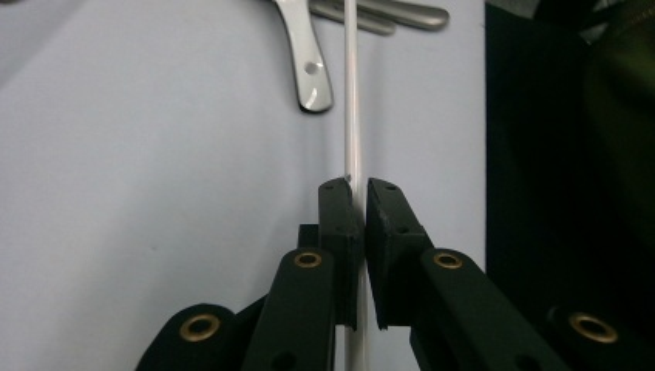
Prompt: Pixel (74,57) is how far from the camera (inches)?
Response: ~6.8 in

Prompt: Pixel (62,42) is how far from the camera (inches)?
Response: ~6.9 in

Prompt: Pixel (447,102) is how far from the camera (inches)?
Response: ~6.8 in

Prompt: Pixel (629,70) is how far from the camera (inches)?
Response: ~7.5 in

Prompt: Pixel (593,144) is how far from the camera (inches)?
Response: ~8.2 in

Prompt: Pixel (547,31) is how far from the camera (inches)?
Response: ~13.3 in

